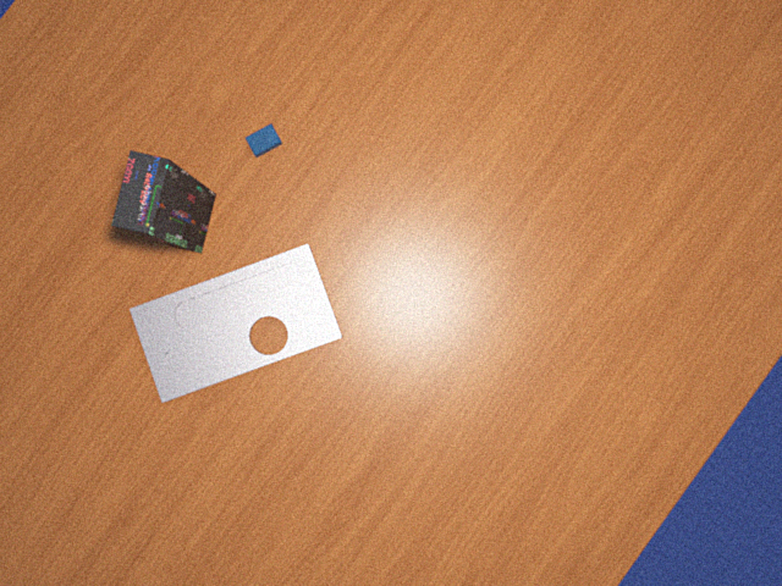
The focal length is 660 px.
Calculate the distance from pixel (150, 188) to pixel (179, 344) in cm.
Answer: 19.6
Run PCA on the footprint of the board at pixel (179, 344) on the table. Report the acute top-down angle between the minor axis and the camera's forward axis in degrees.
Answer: 20
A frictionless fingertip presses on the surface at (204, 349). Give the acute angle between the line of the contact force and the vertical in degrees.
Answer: 0
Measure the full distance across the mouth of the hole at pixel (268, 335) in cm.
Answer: 4.1
